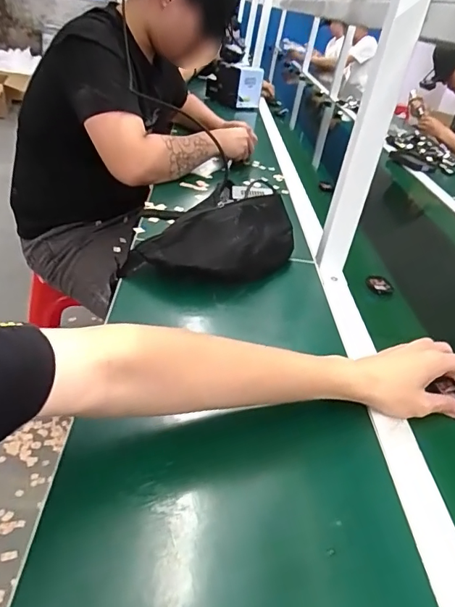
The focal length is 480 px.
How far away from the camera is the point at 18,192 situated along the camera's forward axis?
117.0 cm

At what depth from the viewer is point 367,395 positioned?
1.626 feet

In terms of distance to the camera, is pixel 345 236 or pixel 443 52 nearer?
pixel 345 236

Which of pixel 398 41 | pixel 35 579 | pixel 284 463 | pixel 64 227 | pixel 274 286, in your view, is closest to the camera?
pixel 35 579

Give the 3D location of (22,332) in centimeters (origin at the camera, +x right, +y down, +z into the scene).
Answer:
(-13.7, 1.8, 33.1)

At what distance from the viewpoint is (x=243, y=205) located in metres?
0.740

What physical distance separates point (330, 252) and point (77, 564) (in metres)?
0.547

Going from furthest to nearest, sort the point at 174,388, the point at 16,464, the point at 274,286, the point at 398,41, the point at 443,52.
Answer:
the point at 443,52 → the point at 16,464 → the point at 274,286 → the point at 398,41 → the point at 174,388

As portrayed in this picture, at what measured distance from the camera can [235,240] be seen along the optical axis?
2.246 feet

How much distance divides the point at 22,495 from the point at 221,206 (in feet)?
2.929

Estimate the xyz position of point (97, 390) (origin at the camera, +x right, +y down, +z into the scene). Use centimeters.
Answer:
(-9.8, 6.4, 37.7)

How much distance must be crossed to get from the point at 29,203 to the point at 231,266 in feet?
2.429

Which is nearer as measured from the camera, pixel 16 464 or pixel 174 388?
pixel 174 388

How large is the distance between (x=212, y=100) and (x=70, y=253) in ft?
3.732

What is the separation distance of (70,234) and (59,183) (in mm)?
145

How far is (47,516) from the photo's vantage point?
0.386 m

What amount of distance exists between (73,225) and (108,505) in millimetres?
823

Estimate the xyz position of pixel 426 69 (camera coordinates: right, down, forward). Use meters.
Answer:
(0.832, -0.982, 1.865)

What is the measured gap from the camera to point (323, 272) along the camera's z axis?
2.507 feet

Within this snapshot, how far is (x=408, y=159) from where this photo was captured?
1.507 metres

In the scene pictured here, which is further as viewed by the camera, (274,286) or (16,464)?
(16,464)

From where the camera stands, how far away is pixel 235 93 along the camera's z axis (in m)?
1.717

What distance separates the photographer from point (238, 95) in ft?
5.530
